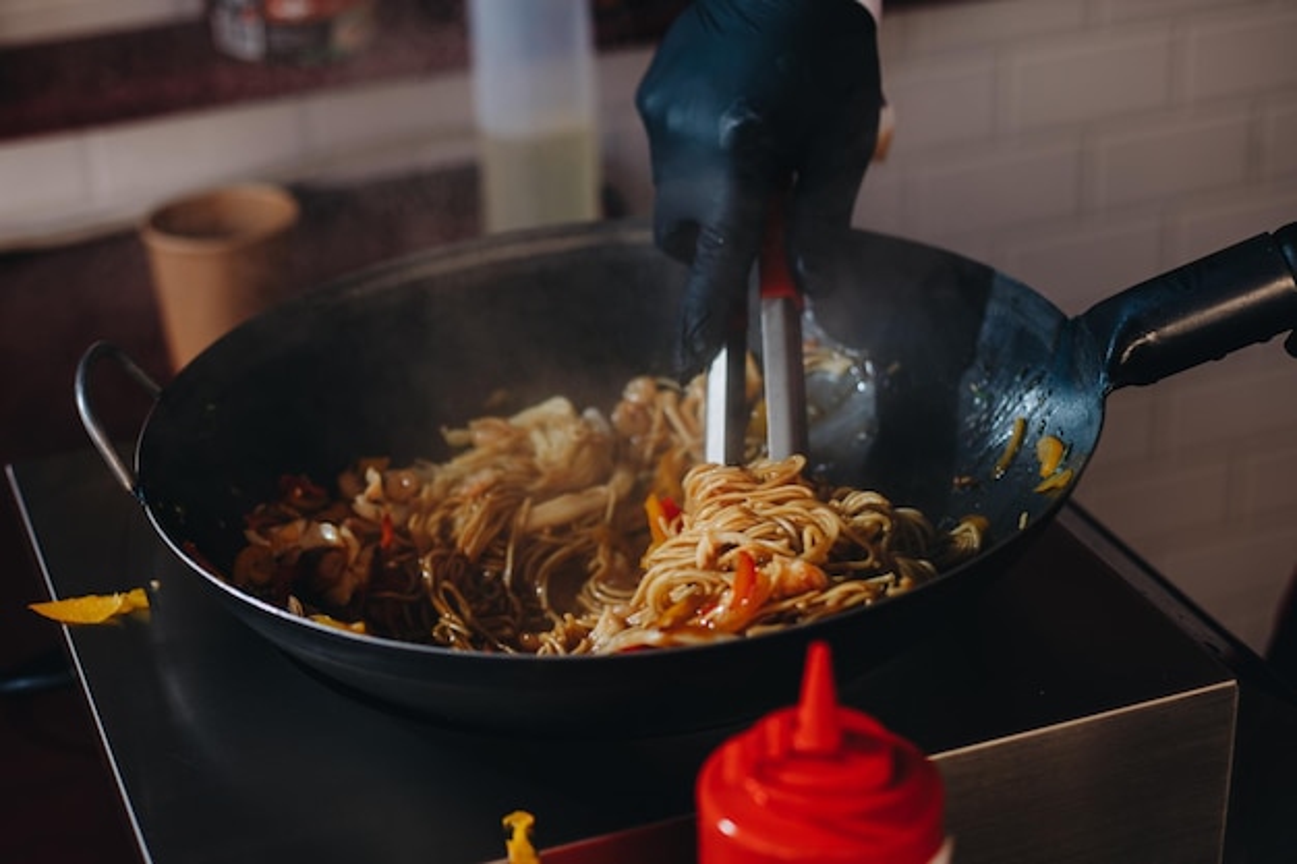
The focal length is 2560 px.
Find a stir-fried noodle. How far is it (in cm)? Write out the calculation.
Pixel: (587, 539)
Edge pixels: (239, 558), (978, 533)
Apparent size = √((978 - 239)² + (558 - 533)²) = 739 px
Physical size ≈ 28.3 cm
Distance from the camera = focal length · physical size / apparent size = 2560 · 28.3 / 739 = 98.0 cm
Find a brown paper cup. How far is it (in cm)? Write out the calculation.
Pixel: (218, 262)
Edge pixels: (166, 340), (270, 187)
Apparent size = √((270 - 166)² + (340 - 187)²) = 185 px
Physical size ≈ 9.2 cm
Distance from the camera = focal length · physical size / apparent size = 2560 · 9.2 / 185 = 127.3 cm
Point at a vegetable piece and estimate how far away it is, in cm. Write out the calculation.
Pixel: (92, 608)
Edge pixels: (27, 608), (148, 601)
Apparent size = √((148 - 27)² + (608 - 601)²) = 121 px
Physical size ≈ 4.4 cm
Distance from the camera = focal length · physical size / apparent size = 2560 · 4.4 / 121 = 93.1 cm
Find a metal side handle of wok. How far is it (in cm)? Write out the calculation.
Pixel: (90, 413)
Edge pixels: (102, 342), (137, 500)
Apparent size = √((137 - 102)² + (500 - 342)²) = 162 px
Physical size ≈ 5.7 cm
Distance from the camera = focal length · physical size / apparent size = 2560 · 5.7 / 162 = 90.1 cm
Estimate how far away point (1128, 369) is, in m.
0.89
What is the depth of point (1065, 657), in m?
0.89
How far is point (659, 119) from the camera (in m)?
1.04
